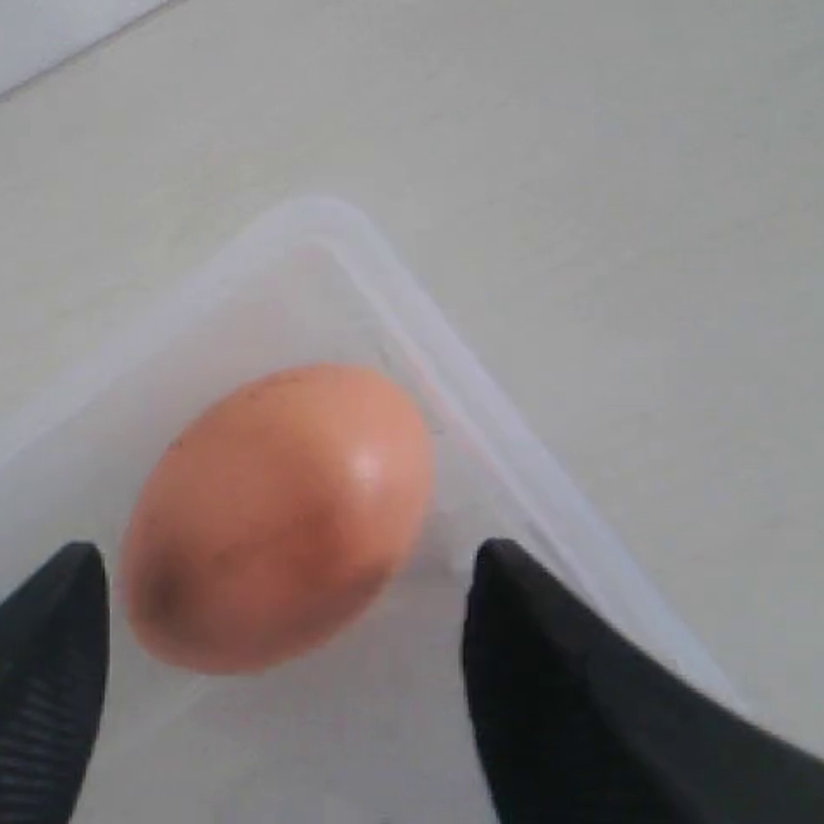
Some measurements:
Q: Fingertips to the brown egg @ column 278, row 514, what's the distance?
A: 1.8 centimeters
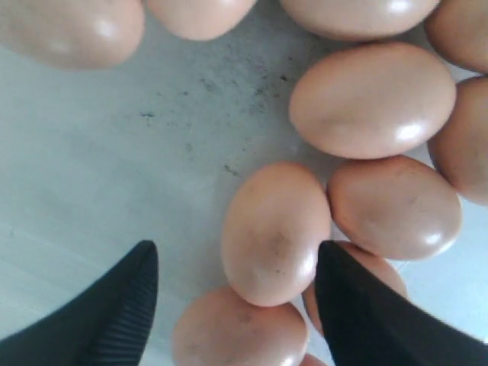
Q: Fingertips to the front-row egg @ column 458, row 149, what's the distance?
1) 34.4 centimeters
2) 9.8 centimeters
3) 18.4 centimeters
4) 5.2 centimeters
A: 2
